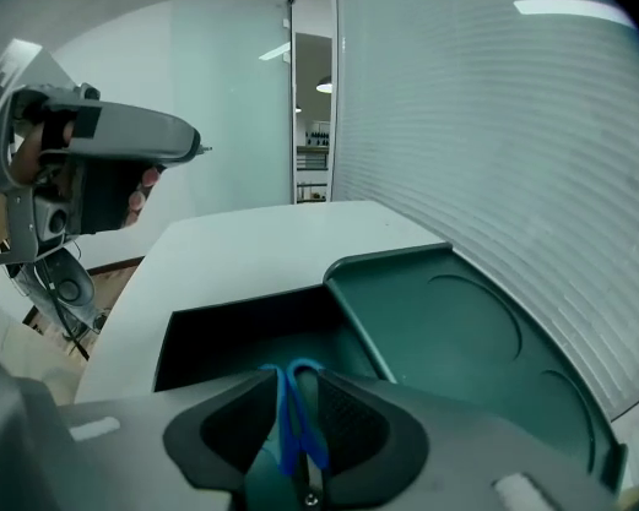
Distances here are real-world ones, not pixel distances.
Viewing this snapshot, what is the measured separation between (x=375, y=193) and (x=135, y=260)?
2170mm

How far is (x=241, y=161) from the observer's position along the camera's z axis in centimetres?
143.7

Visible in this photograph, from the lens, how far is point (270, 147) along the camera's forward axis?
1.529 m

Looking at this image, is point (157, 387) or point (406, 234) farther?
point (406, 234)

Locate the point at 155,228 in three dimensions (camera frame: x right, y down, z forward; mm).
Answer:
(-1449, -282, 1292)

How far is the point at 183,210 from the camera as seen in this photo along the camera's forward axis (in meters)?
1.345

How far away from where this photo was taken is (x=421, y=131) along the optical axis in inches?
16.51

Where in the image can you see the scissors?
(304, 438)

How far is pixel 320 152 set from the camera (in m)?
2.217

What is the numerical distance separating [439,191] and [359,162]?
0.382 m

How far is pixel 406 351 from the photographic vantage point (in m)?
0.101

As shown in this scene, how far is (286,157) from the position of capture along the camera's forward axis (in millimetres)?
1661

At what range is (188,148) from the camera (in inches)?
3.70

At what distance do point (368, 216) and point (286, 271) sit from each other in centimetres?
32.0

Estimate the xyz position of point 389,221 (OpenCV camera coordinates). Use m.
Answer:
(0.184, -0.092, 0.481)

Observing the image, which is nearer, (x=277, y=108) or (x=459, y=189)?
(x=459, y=189)

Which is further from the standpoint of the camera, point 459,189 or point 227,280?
point 459,189

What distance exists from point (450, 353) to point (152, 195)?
1.884 metres
